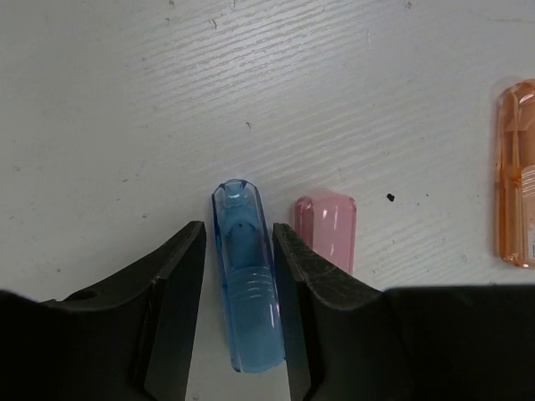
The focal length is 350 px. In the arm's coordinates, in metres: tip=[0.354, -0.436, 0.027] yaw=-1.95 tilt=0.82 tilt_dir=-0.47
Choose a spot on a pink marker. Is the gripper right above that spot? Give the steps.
Pink marker: pixel (325, 215)
Spot straight below the gripper: (237, 229)
Error right in the picture ~ 0.037 m
Error up in the picture ~ 0.006 m
Picture right, in the arm's axes = (cos(yaw), sin(yaw)) = (cos(-1.95), sin(-1.95)) = (-0.370, -0.929)
Picture up, in the arm's axes = (-sin(yaw), cos(yaw)) = (0.929, -0.370)
Move = error right * picture right + error up * picture up = 0.037 * (-0.370, -0.929) + 0.006 * (0.929, -0.370) = (-0.008, -0.037) m
Goal = tip + move = (0.354, -0.436) + (-0.008, -0.037) = (0.346, -0.473) m
Length of the move = sqrt((-0.008)**2 + (-0.037)**2) = 0.038 m
Lined up (within 0.02 m)? 0.038 >= 0.02, so no
